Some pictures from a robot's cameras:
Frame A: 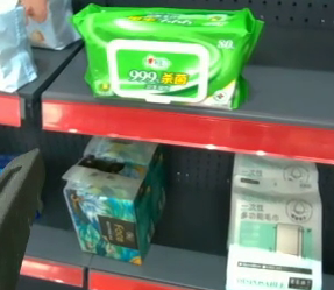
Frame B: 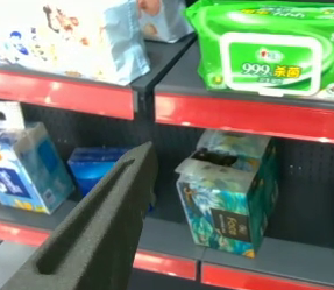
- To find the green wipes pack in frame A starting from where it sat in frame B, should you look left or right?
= left
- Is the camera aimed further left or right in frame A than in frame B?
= right
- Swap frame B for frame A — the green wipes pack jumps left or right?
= left
